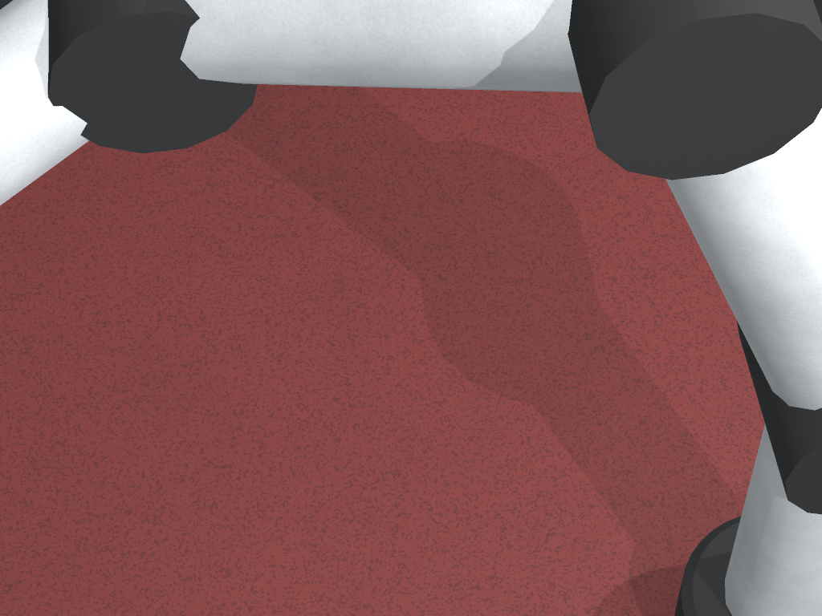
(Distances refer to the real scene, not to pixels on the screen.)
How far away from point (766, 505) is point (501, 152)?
29.4cm

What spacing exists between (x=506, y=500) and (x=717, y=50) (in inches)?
15.89

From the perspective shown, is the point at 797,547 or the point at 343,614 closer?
the point at 797,547

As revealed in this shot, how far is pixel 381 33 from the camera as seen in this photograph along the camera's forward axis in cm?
51.8

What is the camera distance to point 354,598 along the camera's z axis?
81.7 cm

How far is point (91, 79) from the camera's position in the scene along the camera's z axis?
0.560 meters

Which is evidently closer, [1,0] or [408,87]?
[408,87]

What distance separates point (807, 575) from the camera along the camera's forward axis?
0.717 m

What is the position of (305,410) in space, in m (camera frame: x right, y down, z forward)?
(-0.045, 0.043, 0.867)

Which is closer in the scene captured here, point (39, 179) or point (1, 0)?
point (39, 179)

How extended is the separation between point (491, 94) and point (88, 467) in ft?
0.870

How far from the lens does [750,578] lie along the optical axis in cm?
73.9

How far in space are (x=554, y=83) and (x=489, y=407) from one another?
374mm

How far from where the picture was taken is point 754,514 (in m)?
0.713

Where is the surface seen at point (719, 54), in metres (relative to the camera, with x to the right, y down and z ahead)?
(0.070, -0.057, 0.465)

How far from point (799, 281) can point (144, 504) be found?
0.363m

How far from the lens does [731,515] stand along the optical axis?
0.837m

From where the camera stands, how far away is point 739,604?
760 millimetres

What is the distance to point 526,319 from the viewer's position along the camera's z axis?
2.930 feet

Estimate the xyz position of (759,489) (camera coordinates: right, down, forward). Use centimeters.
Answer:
(11.9, 6.2, 70.1)

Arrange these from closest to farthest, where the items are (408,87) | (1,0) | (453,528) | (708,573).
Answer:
(408,87) < (708,573) < (453,528) < (1,0)

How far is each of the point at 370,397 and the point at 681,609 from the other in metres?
0.168

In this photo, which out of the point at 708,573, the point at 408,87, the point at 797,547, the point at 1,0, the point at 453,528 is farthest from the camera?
the point at 1,0
